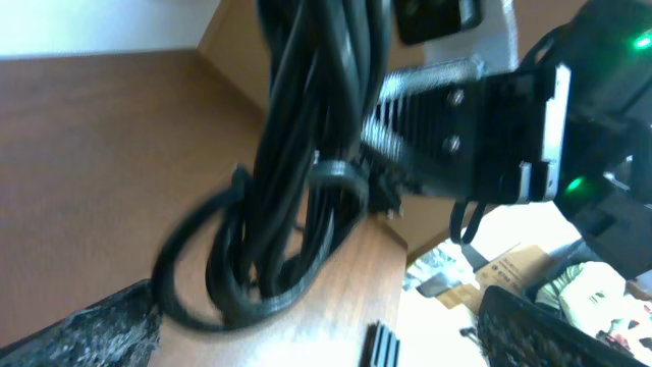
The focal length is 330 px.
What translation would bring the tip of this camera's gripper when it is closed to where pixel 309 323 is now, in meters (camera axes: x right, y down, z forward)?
(-0.028, 0.193, 0.443)

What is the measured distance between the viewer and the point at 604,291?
201.2 cm

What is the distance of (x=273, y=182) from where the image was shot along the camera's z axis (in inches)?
3.36

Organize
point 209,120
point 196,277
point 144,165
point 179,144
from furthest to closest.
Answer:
1. point 209,120
2. point 179,144
3. point 144,165
4. point 196,277

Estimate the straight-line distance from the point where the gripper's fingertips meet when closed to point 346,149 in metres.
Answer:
0.04

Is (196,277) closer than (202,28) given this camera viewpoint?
Yes

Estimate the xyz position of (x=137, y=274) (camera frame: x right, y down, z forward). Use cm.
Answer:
(-24.1, 11.5, 41.7)

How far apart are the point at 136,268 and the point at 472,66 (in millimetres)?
442

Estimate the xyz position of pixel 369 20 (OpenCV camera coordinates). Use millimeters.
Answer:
(9, -36, 73)

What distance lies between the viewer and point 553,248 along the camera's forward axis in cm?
220.9

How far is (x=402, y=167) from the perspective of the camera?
140 millimetres

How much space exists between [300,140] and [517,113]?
0.12 metres

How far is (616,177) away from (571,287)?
240.8 centimetres

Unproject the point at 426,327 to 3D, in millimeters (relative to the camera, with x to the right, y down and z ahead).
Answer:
(642, 925, 2122)

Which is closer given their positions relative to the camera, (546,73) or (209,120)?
(546,73)

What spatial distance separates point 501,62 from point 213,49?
88.3 cm

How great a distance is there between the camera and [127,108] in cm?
59.5

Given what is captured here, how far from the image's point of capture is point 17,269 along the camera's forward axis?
1.130ft

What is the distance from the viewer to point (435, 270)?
2.19 metres

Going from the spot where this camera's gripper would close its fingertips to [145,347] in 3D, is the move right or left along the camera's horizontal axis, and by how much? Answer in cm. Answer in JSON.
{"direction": "left", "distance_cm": 4.6}

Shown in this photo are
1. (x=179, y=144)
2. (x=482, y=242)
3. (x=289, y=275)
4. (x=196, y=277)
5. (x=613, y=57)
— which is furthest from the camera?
(x=482, y=242)

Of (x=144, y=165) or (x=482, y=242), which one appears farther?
(x=482, y=242)

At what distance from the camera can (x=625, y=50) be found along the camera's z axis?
0.591 feet

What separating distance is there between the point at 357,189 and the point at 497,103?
0.322 ft

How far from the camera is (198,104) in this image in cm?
73.8

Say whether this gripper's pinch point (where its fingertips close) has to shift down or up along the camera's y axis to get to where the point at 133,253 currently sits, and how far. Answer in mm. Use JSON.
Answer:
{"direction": "down", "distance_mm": 57}

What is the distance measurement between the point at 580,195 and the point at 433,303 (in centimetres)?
240.0
